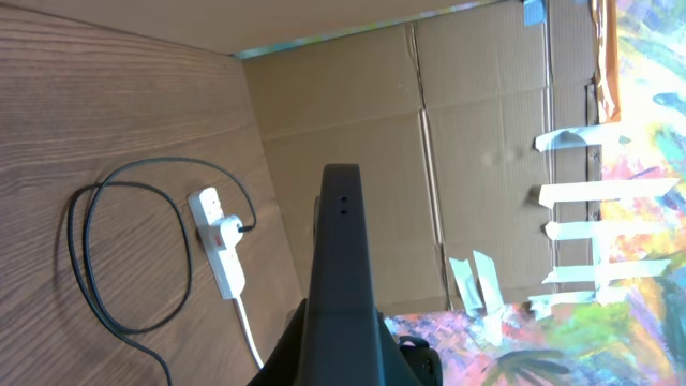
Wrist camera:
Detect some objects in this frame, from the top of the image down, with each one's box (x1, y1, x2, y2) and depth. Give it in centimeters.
1. brown cardboard sheet: [416, 2, 553, 301]; 84.3 cm
2. brown cardboard sheet: [244, 26, 446, 313]; 89.7 cm
3. white power strip: [189, 188, 264, 369]; 57.8 cm

